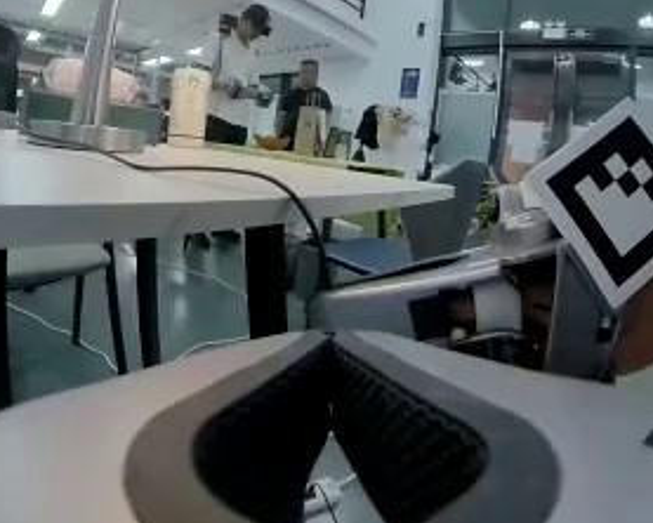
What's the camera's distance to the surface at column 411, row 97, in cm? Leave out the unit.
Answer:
458.1
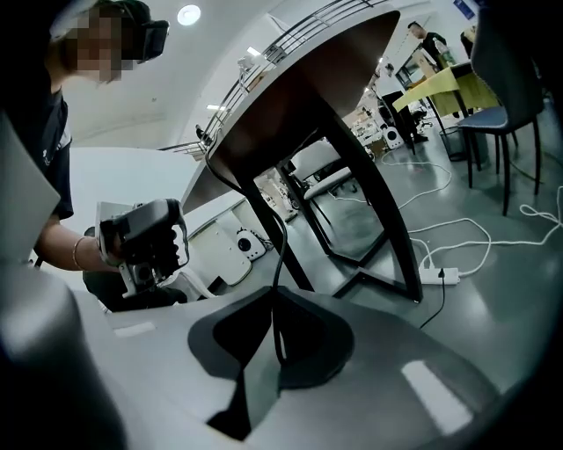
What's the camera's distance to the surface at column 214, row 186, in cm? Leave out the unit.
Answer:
39.9
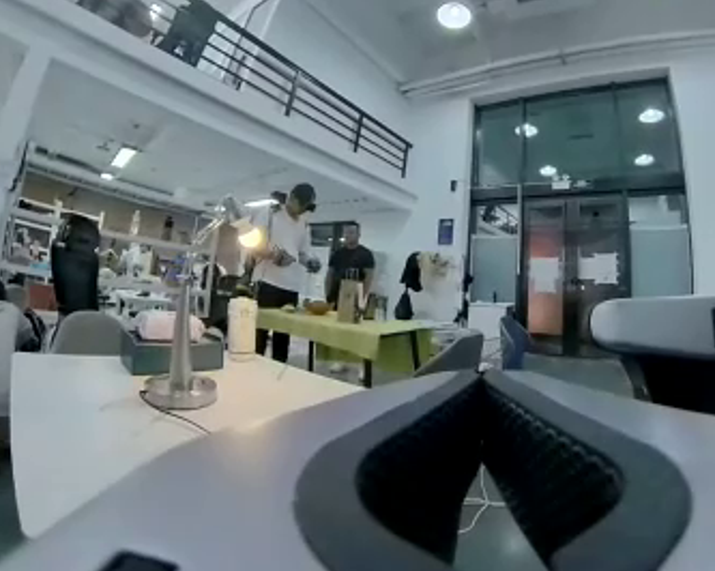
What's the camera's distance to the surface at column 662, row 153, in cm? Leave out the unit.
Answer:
301.6
